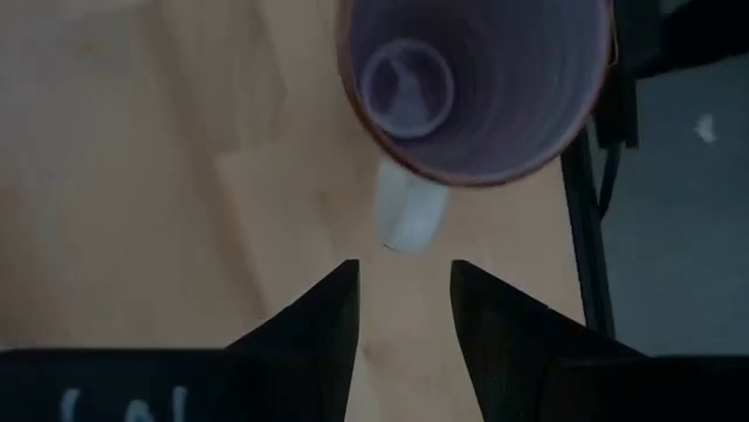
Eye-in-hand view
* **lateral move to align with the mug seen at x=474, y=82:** 3.7 centimeters to the right
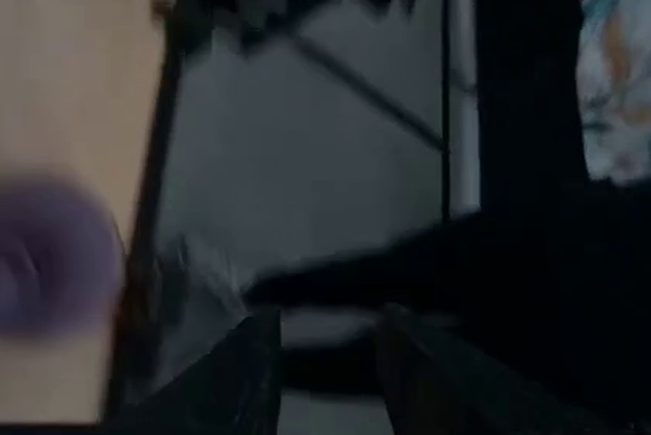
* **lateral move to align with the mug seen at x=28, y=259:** 18.0 centimeters to the left
